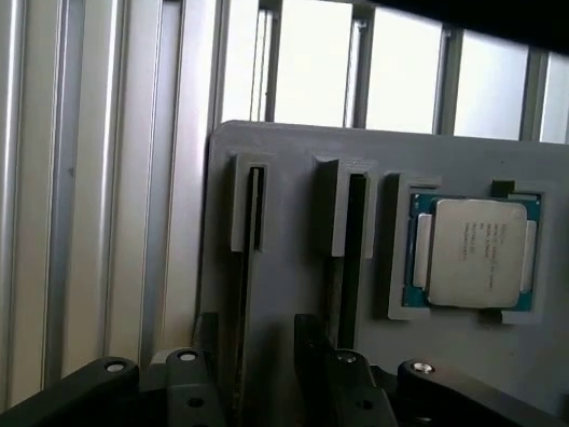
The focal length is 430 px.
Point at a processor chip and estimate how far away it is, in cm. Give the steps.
Pixel: (477, 243)
Edges: (472, 308), (482, 199)
Apparent span = √((482 − 472)² + (308 − 199)²) = 109 px
Real span ≈ 4.3 cm
Distance from the camera = focal length × real span ÷ apparent span = 430 × 4.3 ÷ 109 = 17.0 cm
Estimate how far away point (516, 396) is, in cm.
18.4
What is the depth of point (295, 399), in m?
0.177
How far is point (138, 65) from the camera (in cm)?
17.7
